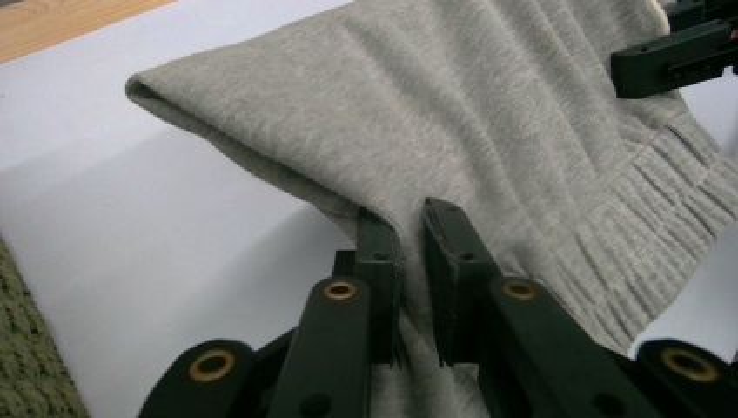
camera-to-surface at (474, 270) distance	7.5 cm.
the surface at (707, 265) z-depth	27.4 cm.
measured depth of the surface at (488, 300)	7.0 cm.
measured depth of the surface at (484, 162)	12.8 cm.
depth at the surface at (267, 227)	24.9 cm.
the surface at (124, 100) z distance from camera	28.2 cm.
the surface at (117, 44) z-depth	30.5 cm.
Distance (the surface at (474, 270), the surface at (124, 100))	30.6 cm.
